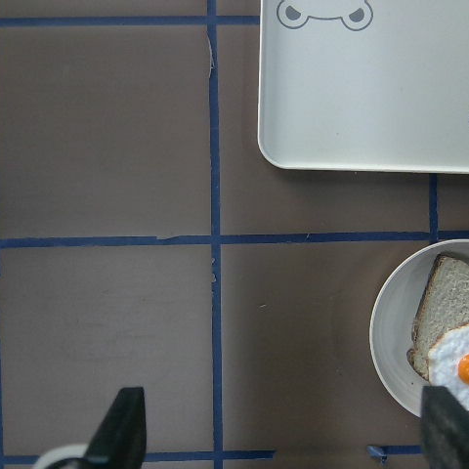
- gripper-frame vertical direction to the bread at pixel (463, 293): Down
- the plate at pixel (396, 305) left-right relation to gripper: Right
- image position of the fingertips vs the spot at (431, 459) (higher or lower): Higher
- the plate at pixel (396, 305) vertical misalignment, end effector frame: Down by 5.3cm
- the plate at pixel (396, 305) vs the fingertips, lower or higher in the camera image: Higher
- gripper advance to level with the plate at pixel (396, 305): 32.8cm
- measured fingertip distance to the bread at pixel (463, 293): 38.6cm
